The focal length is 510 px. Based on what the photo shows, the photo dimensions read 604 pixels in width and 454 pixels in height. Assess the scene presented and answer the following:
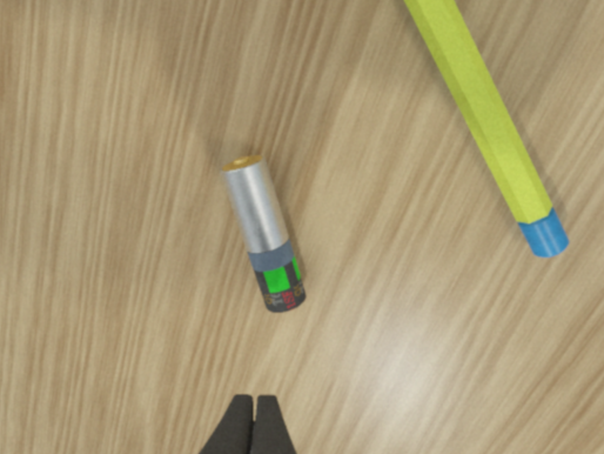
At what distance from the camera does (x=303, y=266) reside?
0.174 m

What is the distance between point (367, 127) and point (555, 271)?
0.075 m

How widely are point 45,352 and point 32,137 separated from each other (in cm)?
9.3

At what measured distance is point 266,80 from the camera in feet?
0.493

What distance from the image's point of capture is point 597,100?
0.455 feet

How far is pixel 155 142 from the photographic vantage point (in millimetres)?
164

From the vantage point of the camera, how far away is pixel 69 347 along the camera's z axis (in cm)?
20.6

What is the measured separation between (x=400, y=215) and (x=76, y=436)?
0.178 metres

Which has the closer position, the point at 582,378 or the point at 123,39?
the point at 123,39

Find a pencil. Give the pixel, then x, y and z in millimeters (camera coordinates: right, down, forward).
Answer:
(475,94), at (45, -35, 134)

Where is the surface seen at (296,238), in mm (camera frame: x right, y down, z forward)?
(-2, 4, 170)

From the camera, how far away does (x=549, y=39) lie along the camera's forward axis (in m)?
0.135

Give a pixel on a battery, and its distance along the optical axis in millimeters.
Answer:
[263, 232], 155 millimeters

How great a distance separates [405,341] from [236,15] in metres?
0.120

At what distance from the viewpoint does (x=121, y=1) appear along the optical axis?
0.484 ft

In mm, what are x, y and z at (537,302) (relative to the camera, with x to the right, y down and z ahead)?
(76, 25, 166)

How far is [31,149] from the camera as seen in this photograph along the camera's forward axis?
0.172 m
